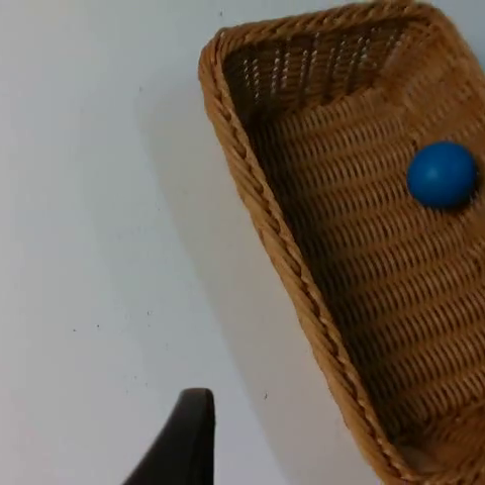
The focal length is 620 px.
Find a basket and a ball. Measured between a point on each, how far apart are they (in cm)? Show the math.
Basket: at (372, 254), depth: about 42.3 cm
Ball: at (442, 175), depth: about 40.9 cm
Offset in the image plane: about 6.7 cm
Depth offset = 42.3 - 40.9 = 1.4 cm
Straight-line distance = sqrt(offset in the image plane^2 + depth offset^2) = sqrt(6.7^2 + 1.4^2) = 6.8 cm
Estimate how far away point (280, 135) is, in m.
0.444
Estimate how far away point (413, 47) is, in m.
0.448
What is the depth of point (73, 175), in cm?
40.9
